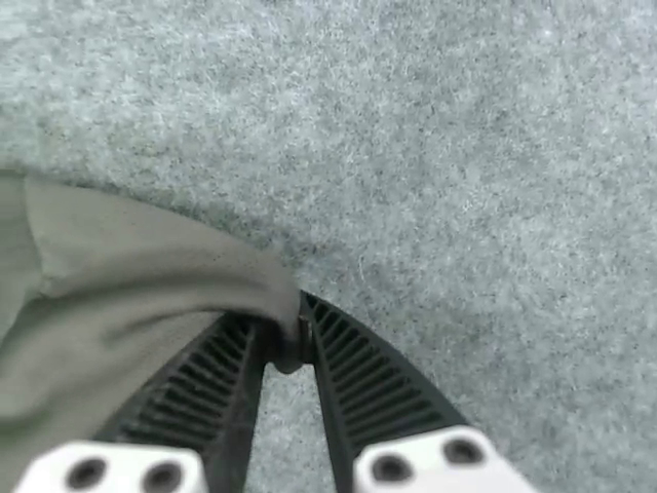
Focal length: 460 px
1. the spot at (x=295, y=413) or the spot at (x=267, y=319) nearer to camera
a) the spot at (x=267, y=319) b) the spot at (x=295, y=413)
a) the spot at (x=267, y=319)
2. Estimate how far from the lens the spot at (x=276, y=52) is.
a) 32 centimeters b) 15 centimeters
b) 15 centimeters
3. Need depth of the spot at (x=511, y=450) from the camera.
a) 3 centimeters b) 9 centimeters c) 6 centimeters d) 16 centimeters
d) 16 centimeters
